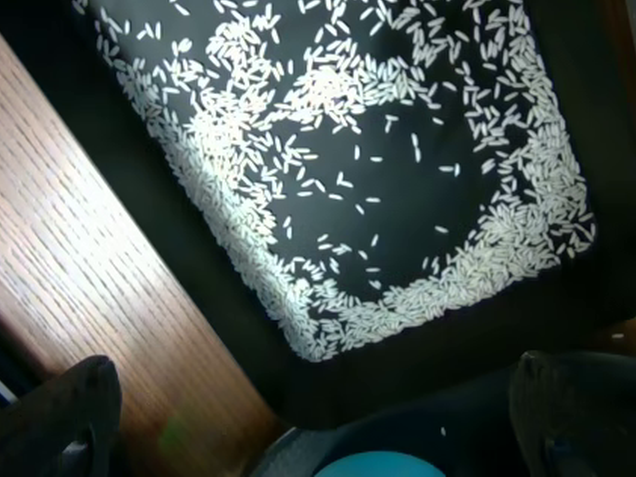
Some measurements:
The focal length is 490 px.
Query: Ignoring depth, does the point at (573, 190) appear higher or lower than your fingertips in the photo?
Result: higher
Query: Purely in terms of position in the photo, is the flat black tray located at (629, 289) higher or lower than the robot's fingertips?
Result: higher
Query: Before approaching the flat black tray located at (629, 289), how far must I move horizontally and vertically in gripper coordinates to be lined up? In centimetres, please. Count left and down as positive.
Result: [-13.7, 5.5]
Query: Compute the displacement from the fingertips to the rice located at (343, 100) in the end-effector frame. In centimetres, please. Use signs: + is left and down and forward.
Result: [-1.1, -2.0, 13.9]
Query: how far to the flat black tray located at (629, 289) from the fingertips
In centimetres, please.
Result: 18.2
